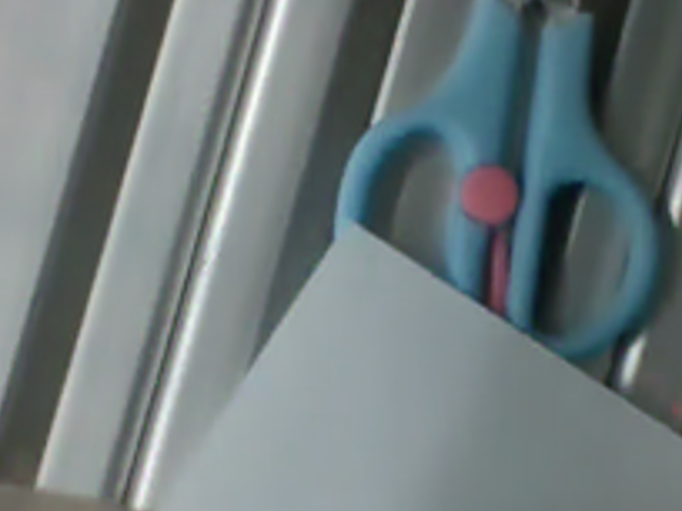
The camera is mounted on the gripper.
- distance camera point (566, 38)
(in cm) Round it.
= 27
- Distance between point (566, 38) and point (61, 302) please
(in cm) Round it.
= 10
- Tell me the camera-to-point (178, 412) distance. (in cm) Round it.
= 27
